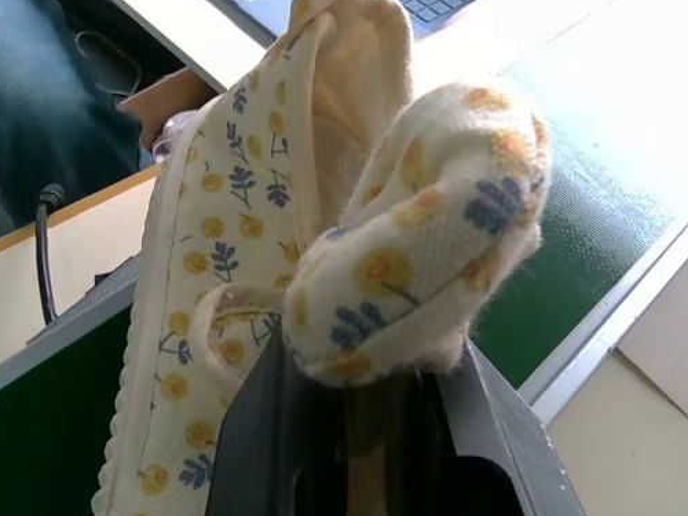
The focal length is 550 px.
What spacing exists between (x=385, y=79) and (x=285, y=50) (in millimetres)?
22

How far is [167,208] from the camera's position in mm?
128

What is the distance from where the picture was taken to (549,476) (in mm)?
61

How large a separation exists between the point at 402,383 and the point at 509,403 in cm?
1.4

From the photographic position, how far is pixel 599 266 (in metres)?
0.150

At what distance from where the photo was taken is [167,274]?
4.73 inches

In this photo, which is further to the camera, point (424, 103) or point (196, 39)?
point (196, 39)

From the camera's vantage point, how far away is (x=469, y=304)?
0.061 meters

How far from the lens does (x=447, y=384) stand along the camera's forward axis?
6.8 cm

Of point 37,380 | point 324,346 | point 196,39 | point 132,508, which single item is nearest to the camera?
point 324,346

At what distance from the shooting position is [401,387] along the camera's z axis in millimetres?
71

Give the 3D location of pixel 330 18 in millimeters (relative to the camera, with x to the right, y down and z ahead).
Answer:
(-3, -47, 108)

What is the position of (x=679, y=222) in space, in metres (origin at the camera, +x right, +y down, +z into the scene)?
(0.101, -0.011, 0.167)

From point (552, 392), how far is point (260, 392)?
0.289 ft

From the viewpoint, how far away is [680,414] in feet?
0.861

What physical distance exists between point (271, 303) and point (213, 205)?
0.029m

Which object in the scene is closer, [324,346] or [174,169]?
[324,346]

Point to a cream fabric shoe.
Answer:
[329, 226]
